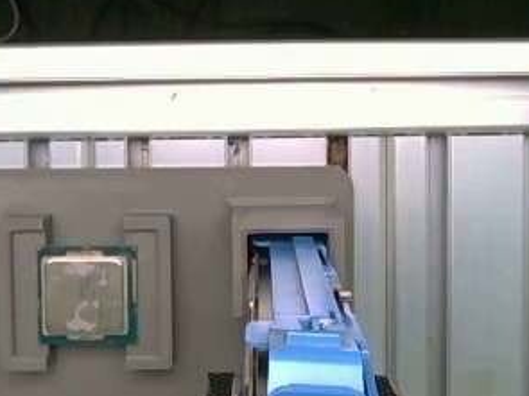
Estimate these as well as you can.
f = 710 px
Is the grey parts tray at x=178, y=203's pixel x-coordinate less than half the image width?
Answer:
yes
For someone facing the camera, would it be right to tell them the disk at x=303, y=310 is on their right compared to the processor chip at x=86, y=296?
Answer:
no
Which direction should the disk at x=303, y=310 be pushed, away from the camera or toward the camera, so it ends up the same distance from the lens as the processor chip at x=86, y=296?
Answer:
away from the camera
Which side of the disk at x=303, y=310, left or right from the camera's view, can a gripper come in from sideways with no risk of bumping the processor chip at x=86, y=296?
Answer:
right
